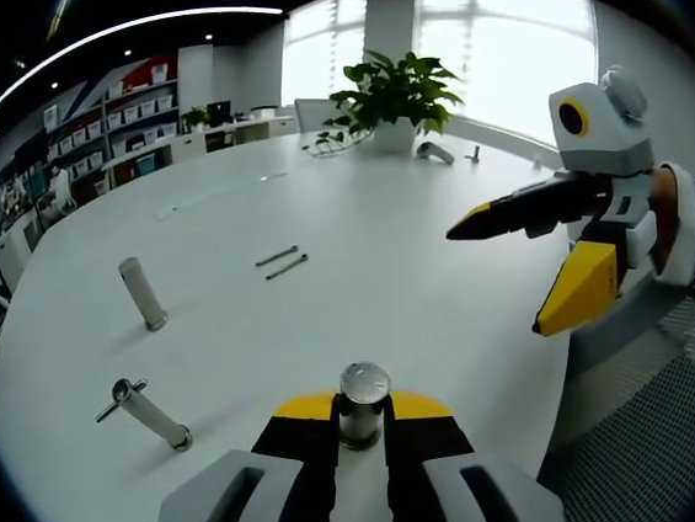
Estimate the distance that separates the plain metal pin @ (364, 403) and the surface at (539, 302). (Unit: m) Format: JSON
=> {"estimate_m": 0.24}
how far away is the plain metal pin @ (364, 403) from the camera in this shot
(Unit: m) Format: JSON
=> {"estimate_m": 0.09}
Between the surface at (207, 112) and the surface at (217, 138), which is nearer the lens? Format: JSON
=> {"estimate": "surface at (207, 112)"}
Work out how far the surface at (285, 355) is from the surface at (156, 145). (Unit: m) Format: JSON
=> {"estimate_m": 3.07}
